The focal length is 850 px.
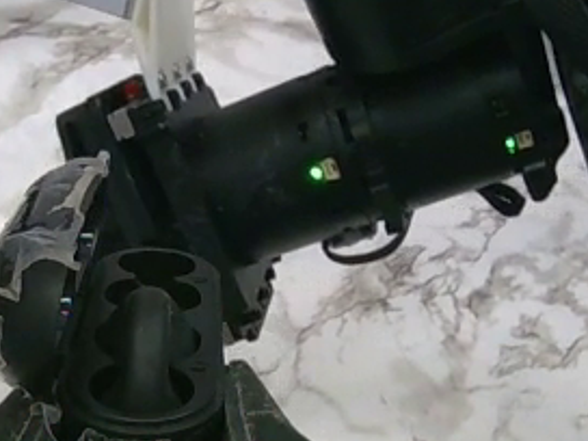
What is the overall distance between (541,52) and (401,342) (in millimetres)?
284

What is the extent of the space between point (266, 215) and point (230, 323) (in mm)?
39

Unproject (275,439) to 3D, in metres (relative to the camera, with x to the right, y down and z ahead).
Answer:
(-0.002, 0.026, 0.101)

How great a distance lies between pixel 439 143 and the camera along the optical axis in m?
0.267

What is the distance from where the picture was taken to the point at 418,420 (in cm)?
48.7

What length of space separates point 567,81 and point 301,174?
81 mm

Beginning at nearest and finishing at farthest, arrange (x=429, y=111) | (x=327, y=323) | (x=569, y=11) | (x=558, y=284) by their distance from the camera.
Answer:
(x=569, y=11)
(x=429, y=111)
(x=327, y=323)
(x=558, y=284)

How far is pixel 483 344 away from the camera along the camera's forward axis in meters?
0.545

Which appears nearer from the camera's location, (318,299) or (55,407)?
(55,407)

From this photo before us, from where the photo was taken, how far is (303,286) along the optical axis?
1.719 ft

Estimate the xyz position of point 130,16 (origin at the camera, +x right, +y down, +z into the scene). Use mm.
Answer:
(-54, -67, 278)

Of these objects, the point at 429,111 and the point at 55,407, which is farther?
the point at 429,111

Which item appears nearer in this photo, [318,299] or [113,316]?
[113,316]

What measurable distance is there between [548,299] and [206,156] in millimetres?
383

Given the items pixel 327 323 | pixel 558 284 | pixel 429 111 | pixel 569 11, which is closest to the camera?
pixel 569 11

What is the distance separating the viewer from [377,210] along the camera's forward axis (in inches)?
11.02

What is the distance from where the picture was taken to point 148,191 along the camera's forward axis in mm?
271

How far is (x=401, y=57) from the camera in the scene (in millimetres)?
246

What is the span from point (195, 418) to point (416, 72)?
178mm

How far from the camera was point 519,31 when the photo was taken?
0.254m

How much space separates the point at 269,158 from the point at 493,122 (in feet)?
0.224

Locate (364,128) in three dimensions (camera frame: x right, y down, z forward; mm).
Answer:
(21, -28, 267)

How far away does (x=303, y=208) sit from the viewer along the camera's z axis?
0.911ft
